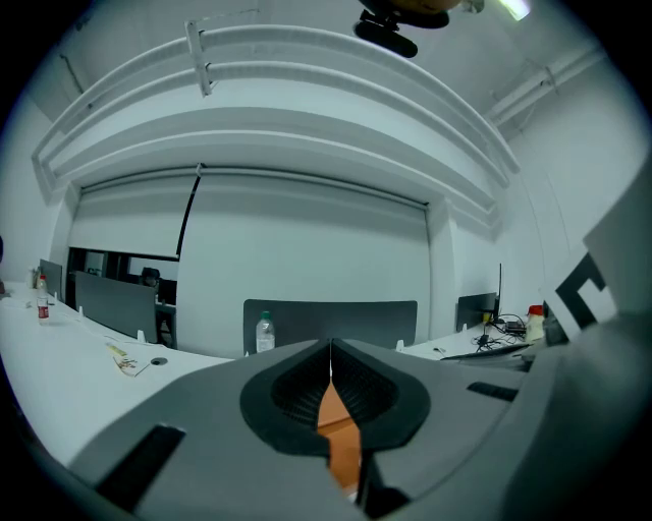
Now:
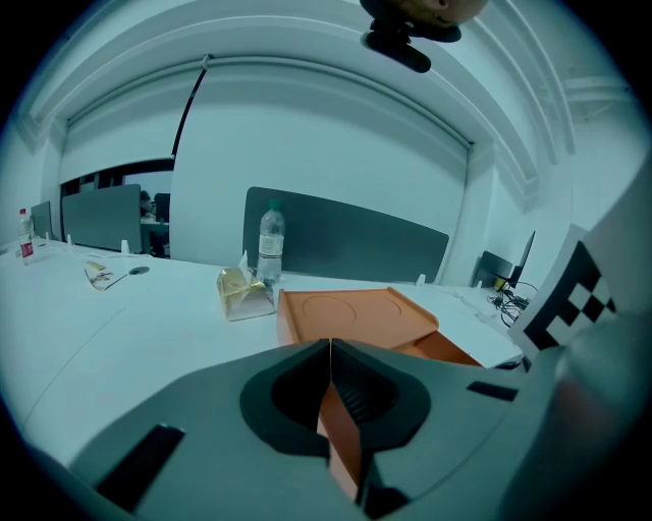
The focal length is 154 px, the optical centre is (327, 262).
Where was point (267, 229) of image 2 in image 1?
[261, 333]
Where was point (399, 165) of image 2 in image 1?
[365, 248]
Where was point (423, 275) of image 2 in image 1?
[401, 340]
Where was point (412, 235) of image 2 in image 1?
[381, 313]
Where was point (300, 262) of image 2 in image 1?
hidden
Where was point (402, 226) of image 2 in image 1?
[371, 308]
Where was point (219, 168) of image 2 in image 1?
[218, 272]
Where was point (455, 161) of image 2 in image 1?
[415, 225]
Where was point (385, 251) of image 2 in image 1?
[360, 332]
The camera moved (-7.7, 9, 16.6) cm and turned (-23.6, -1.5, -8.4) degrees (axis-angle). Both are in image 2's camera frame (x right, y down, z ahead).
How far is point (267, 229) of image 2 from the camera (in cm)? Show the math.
Match in image 1: (261, 333)
Lens distortion: too large to triangulate
Depth by eye ≈ 37.3 cm
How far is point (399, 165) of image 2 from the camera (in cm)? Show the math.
Match in image 1: (365, 248)
Lens distortion: too large to triangulate
Depth by eye ≈ 72.1 cm
